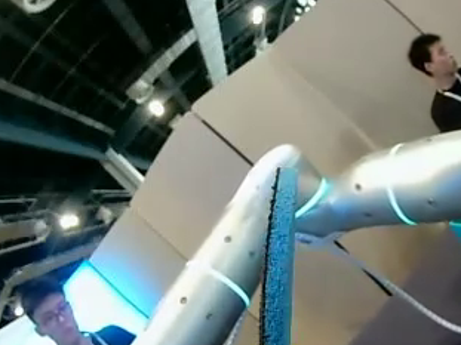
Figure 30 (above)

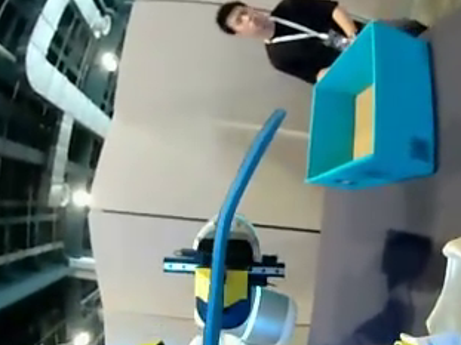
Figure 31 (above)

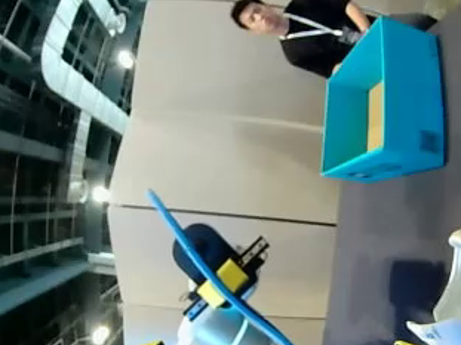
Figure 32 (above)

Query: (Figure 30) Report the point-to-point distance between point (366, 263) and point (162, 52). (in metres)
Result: About 5.56 metres
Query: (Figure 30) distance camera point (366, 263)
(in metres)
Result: About 1.60 metres
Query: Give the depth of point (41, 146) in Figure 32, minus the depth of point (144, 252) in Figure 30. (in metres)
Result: 2.82 metres
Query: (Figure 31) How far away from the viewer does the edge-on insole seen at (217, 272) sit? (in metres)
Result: About 0.21 metres
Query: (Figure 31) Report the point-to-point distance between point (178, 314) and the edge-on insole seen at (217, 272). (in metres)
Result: About 1.99 metres
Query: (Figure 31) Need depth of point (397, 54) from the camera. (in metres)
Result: About 0.52 metres
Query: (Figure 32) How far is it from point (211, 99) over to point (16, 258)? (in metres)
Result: About 4.88 metres
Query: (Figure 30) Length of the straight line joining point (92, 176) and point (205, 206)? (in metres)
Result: About 5.66 metres
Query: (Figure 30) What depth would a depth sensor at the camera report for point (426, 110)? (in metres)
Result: About 1.68 metres
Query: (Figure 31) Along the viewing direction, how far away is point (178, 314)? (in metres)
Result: About 1.96 metres
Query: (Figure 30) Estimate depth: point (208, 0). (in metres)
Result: About 4.84 metres
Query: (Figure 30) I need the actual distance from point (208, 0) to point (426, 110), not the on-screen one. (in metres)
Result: About 4.40 metres
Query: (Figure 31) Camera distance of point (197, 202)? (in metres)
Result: About 1.82 metres
